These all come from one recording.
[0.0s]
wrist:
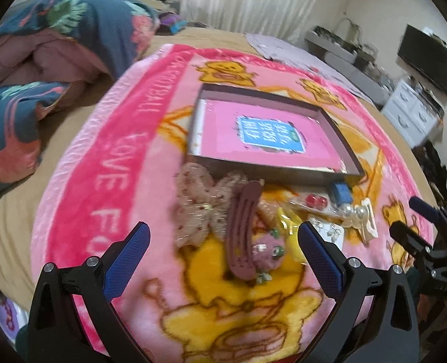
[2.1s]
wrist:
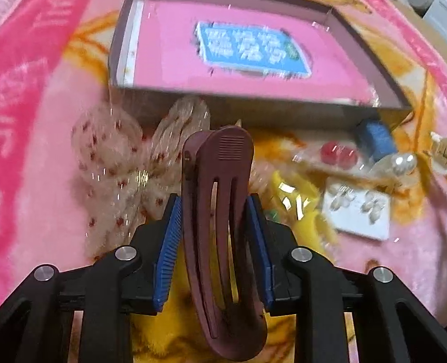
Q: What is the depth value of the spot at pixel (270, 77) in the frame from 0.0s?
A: Approx. 52.7 cm.
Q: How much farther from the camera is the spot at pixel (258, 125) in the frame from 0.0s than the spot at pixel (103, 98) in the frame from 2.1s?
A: 13.1 cm.
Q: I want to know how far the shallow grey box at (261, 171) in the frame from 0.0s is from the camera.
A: Approx. 22.6 cm.
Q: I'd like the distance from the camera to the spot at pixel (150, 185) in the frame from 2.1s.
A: Approx. 14.0 cm.
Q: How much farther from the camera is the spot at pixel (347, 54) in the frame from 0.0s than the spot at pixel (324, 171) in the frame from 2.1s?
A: 127.9 cm.
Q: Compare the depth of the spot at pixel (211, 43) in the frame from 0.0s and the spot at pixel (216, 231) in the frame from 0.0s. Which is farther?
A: The spot at pixel (211, 43) in the frame from 0.0s.
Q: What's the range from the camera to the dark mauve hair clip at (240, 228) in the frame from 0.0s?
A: Approx. 18.2 cm.
